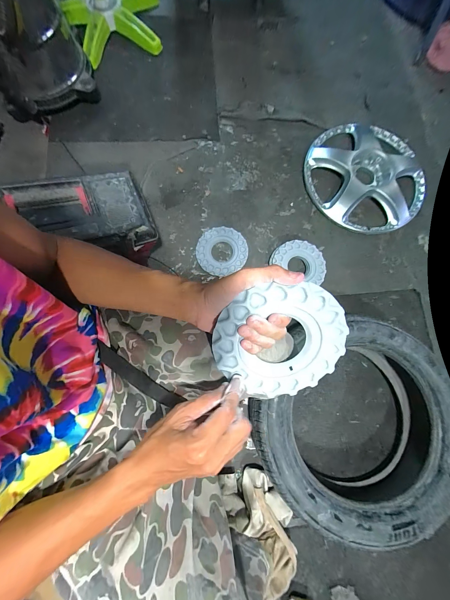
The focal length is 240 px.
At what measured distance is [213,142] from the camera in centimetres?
88.4

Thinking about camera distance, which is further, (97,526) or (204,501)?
(204,501)

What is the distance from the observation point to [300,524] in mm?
665

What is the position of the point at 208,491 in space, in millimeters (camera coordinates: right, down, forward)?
(-26, 289, 368)

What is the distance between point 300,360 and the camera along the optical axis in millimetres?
322

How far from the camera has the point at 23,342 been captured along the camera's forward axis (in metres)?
0.257

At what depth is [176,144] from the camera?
0.885 metres

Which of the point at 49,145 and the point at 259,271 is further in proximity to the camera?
the point at 49,145

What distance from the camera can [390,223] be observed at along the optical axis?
2.751ft

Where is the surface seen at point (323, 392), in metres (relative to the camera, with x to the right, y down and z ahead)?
(0.292, 0.276, 0.728)

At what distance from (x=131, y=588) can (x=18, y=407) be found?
237 millimetres

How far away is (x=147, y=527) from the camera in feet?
0.982

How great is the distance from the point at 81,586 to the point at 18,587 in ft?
0.238

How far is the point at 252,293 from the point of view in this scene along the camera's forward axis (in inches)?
10.99

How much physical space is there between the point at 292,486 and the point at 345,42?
1.533m

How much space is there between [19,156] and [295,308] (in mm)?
1200

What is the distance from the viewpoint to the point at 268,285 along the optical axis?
277mm

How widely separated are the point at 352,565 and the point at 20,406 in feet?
2.965

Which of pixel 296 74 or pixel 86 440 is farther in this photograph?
pixel 296 74

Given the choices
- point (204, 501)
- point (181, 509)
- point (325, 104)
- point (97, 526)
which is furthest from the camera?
point (325, 104)

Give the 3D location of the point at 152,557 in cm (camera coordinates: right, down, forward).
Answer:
(-8.4, 29.8, 28.0)

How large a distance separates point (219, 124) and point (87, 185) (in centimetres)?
59.4

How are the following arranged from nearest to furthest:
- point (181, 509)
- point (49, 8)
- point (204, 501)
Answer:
point (181, 509), point (204, 501), point (49, 8)
